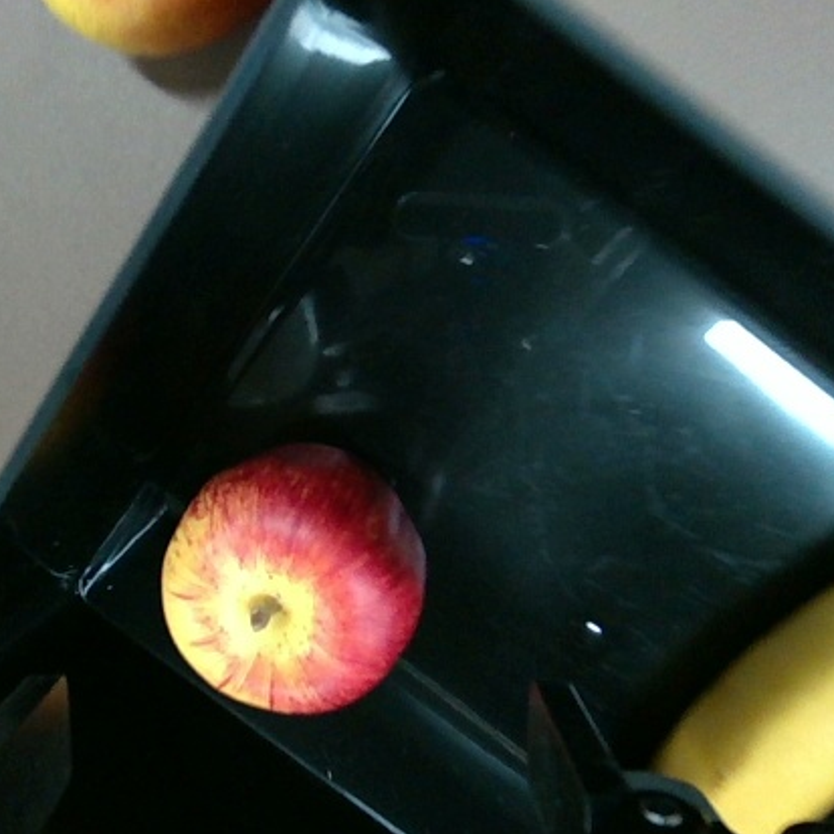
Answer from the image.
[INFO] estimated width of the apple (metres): 0.07
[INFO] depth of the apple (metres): 0.20
